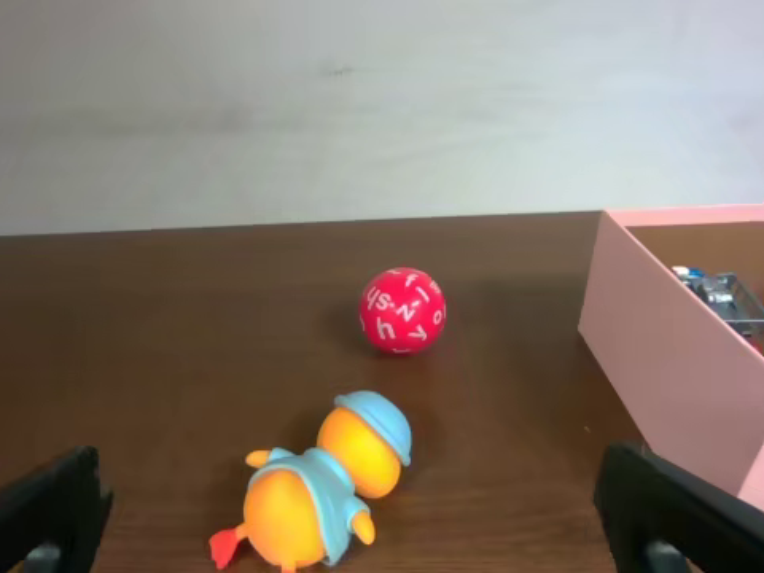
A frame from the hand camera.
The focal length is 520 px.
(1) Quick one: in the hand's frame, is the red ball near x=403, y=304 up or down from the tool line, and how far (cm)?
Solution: Down by 10.2 cm
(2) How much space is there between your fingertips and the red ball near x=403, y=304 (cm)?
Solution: 27.8 cm
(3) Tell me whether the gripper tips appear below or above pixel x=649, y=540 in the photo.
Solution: Above
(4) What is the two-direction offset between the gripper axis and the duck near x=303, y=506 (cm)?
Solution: Left by 2.4 cm, down by 12.4 cm
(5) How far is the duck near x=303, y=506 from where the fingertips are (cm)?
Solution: 16.0 cm
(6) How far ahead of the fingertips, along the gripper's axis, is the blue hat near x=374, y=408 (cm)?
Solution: 15.8 cm
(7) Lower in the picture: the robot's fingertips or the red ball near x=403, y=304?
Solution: The robot's fingertips
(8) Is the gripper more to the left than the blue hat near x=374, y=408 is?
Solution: Yes
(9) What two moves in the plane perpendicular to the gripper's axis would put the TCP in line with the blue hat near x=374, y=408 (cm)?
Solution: Right by 1.1 cm, down by 11.4 cm
